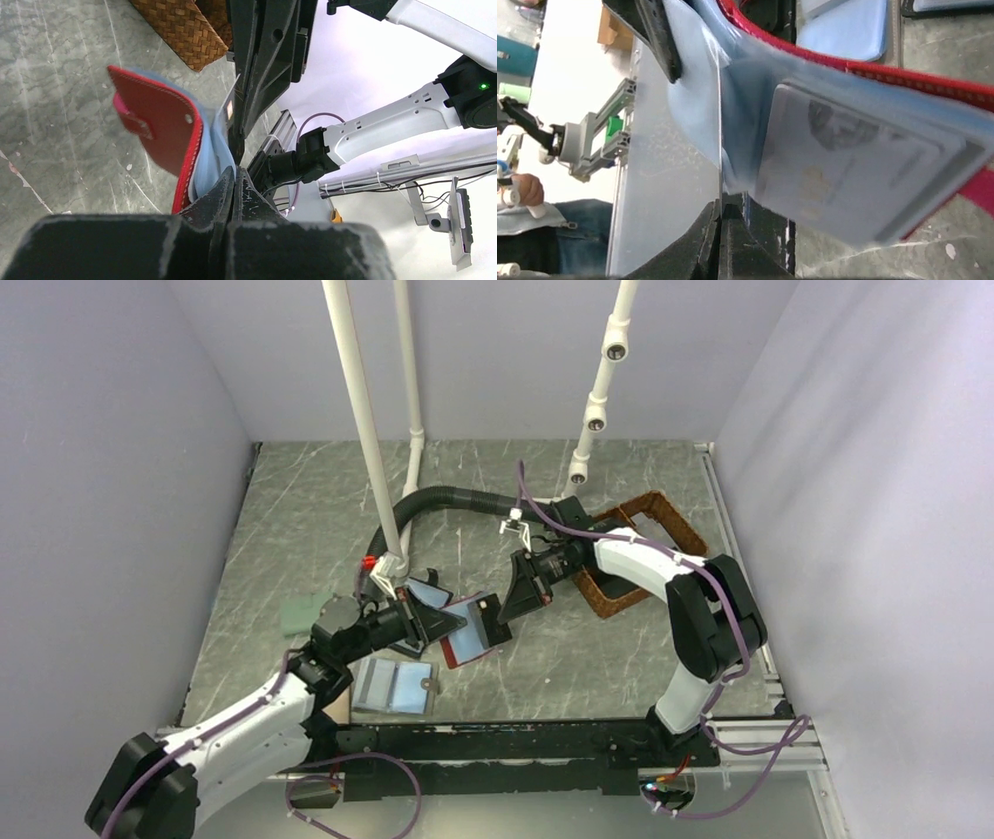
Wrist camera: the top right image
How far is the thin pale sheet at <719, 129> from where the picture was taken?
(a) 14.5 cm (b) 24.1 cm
(a) 14.5 cm
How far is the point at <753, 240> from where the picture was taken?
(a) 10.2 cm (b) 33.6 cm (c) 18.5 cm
(a) 10.2 cm
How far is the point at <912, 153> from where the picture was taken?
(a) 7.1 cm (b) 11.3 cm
(b) 11.3 cm
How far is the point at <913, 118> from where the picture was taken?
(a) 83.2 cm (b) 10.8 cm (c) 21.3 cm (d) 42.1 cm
(b) 10.8 cm
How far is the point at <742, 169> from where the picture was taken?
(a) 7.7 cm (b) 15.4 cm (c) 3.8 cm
(b) 15.4 cm
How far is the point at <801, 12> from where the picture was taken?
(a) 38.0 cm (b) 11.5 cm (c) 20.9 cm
(a) 38.0 cm
